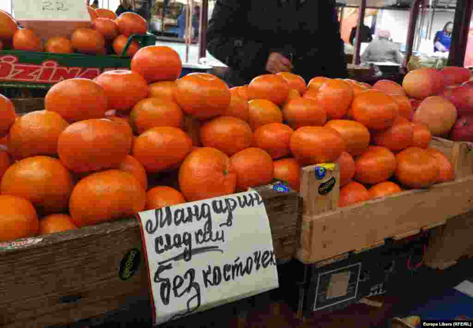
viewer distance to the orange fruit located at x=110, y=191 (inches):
22.4
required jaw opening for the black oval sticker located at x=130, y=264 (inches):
0.7
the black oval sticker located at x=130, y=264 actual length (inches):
1.2
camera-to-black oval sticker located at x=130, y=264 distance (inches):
22.4
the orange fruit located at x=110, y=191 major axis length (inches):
2.7
